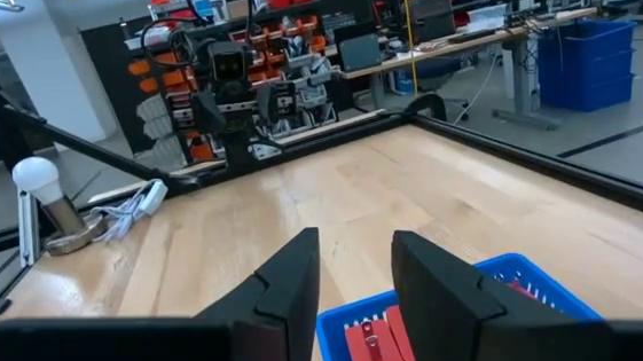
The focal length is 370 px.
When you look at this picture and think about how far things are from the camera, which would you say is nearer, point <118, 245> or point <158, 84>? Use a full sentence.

Checking point <118, 245> against point <158, 84>, the one with less depth is point <118, 245>.

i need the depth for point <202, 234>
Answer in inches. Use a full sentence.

The camera is separated from point <202, 234> by 21.3 inches.

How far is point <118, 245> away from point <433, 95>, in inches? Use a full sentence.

The segment joining point <118, 245> and point <433, 95> has a length of 26.2 inches.

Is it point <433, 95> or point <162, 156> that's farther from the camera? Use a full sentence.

Checking point <433, 95> against point <162, 156>, the farther from the camera turns out to be point <162, 156>.

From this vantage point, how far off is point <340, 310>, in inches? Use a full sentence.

From the lens, point <340, 310> is about 9.9 inches away.

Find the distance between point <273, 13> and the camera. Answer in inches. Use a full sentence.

Point <273, 13> lies at roughly 86.4 inches from the camera.

